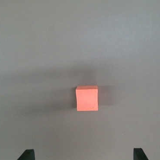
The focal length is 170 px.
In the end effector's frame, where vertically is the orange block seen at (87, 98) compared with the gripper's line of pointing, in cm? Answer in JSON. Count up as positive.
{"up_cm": 0.2}
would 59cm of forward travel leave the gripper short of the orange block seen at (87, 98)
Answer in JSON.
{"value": false}
